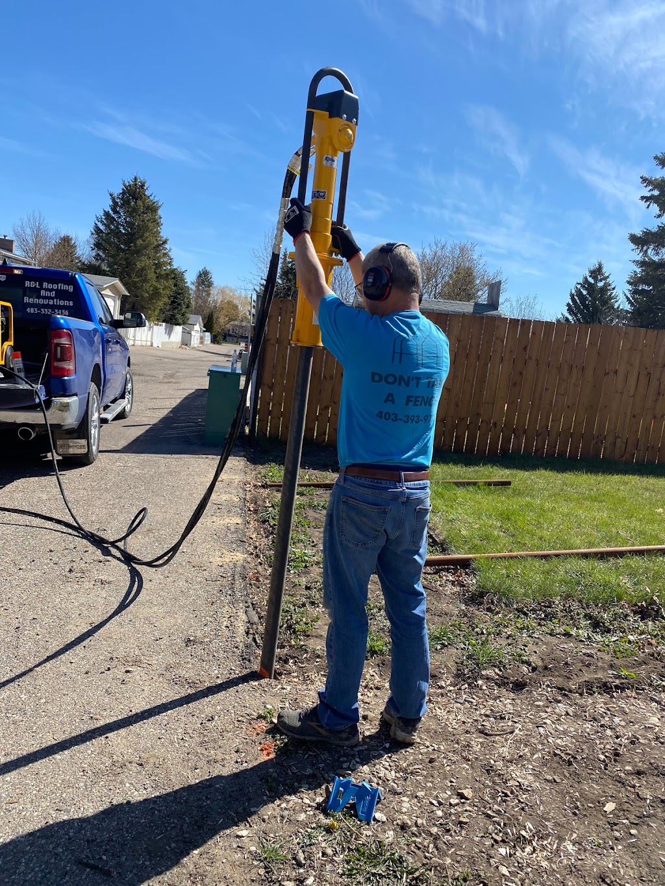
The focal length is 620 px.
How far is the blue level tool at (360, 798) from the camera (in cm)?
235.7
